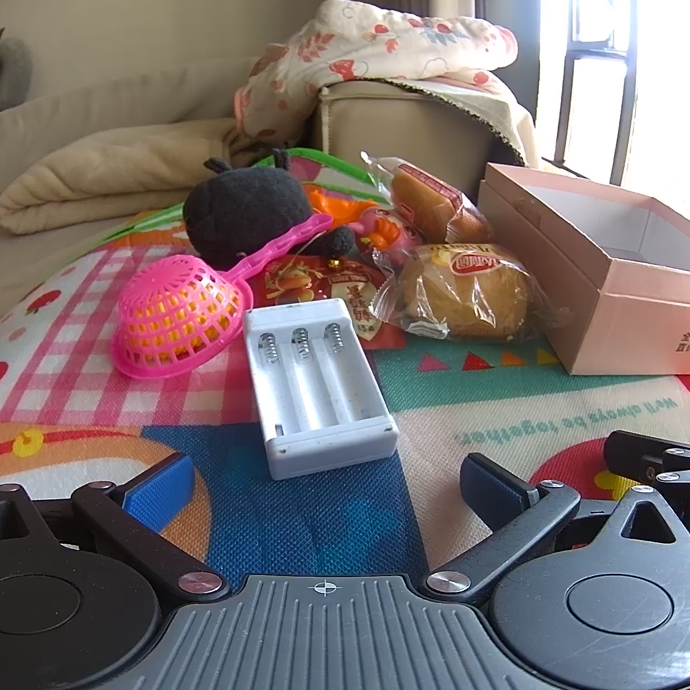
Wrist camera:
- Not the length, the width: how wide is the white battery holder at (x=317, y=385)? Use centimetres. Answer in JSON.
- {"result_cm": 4.9}
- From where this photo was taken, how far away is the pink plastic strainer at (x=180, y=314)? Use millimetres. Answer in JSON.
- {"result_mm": 188}
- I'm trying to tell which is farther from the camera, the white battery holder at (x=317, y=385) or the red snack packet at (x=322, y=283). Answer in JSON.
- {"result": "red snack packet"}
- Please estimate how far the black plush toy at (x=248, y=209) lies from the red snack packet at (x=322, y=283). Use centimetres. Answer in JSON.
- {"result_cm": 7.2}
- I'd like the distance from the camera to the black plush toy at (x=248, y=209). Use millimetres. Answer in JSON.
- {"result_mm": 252}
